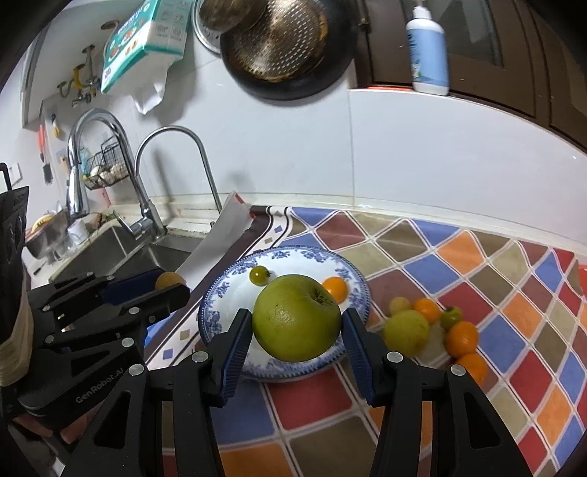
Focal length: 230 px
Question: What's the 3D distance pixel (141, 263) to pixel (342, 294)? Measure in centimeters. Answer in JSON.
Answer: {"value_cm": 48.2}

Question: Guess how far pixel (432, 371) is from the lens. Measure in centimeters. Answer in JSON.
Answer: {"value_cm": 6.8}

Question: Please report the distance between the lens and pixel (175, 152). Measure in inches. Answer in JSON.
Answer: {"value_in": 18.5}

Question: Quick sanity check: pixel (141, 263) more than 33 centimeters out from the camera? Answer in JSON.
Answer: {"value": true}

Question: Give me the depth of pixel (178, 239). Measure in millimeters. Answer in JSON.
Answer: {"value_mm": 514}

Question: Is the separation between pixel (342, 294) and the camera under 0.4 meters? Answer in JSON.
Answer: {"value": true}

